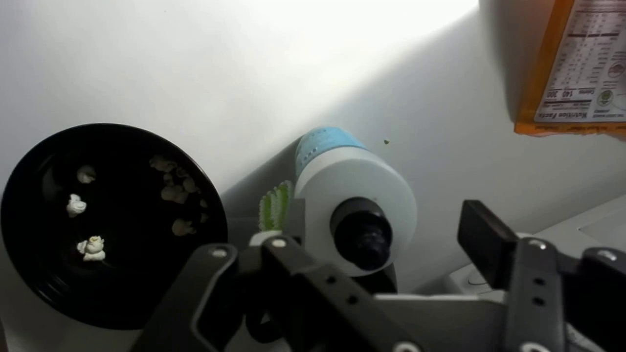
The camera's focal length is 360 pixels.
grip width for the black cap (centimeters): 2.5
